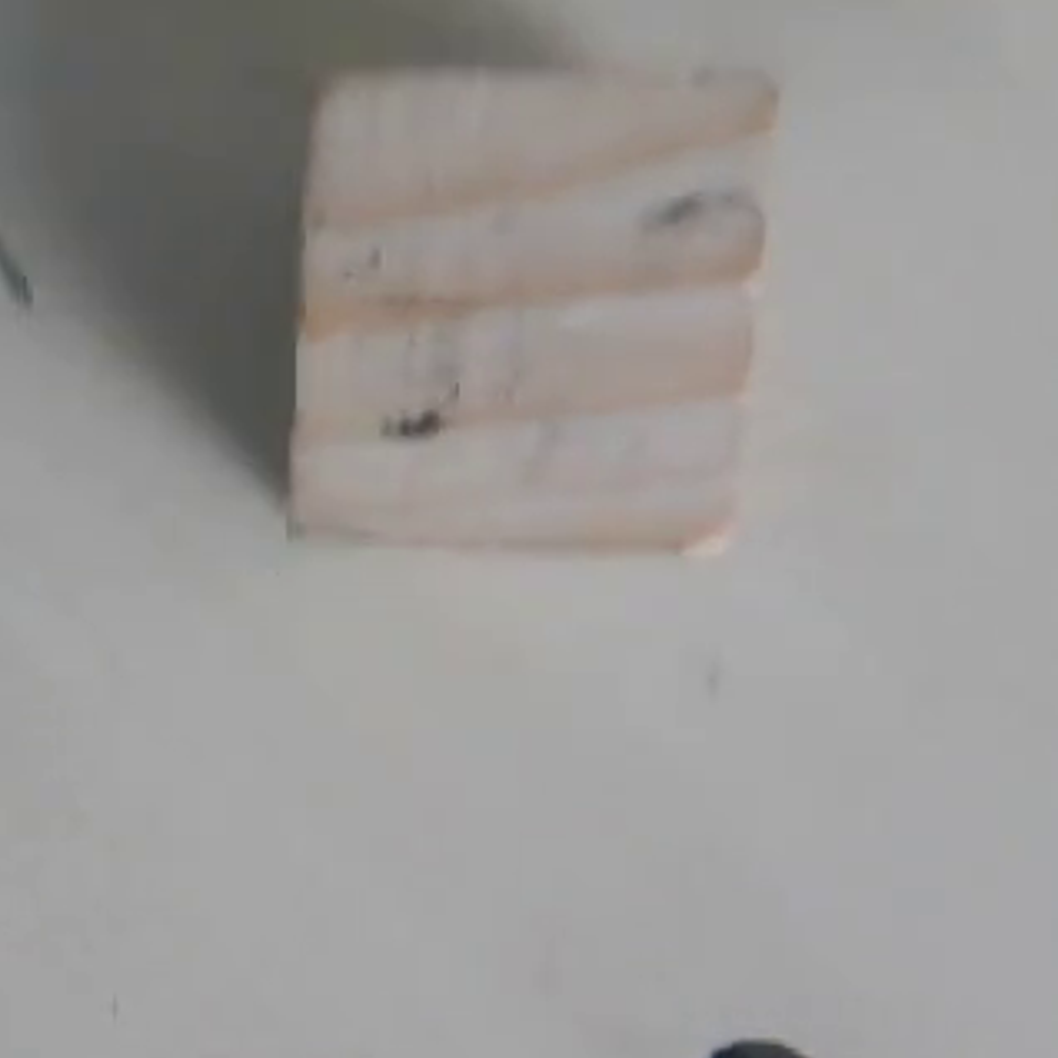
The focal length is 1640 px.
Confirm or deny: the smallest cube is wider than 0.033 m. yes
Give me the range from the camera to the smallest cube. 0.179 m or so.
